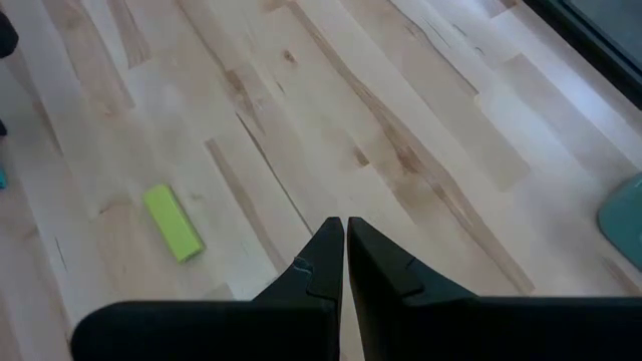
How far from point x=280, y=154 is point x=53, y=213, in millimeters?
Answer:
230 millimeters
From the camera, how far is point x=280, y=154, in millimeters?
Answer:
333 millimeters
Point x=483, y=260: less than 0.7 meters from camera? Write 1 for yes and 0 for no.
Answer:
1
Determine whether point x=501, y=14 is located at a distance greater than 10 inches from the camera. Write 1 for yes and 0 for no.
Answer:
1
